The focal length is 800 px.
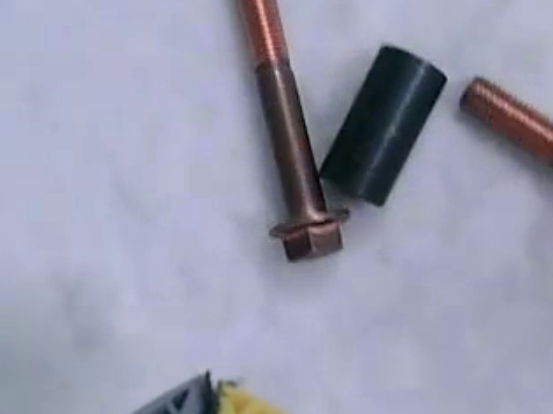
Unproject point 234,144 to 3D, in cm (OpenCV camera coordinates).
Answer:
(-1.0, -1.5, 19.4)

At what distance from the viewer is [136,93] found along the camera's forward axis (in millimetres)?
196

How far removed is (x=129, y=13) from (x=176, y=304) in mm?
71

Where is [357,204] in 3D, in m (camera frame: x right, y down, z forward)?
(0.019, -0.001, 0.191)

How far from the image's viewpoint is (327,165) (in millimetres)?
181

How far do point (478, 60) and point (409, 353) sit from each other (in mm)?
70

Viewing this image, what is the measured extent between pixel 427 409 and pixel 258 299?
4.9 cm

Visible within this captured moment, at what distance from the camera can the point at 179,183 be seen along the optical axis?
196 mm

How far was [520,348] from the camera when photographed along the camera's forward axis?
187mm

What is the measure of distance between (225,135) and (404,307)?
0.060 metres

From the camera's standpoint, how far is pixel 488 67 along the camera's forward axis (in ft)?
0.613

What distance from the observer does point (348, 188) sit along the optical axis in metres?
0.176

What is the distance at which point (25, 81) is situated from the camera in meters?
0.199

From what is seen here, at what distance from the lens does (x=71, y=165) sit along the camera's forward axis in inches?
7.82

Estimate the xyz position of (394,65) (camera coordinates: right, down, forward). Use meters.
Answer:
(0.025, -0.030, 0.175)

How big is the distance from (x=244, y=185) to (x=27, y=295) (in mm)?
63

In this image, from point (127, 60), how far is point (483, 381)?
0.378 feet

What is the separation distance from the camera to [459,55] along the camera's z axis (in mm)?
187
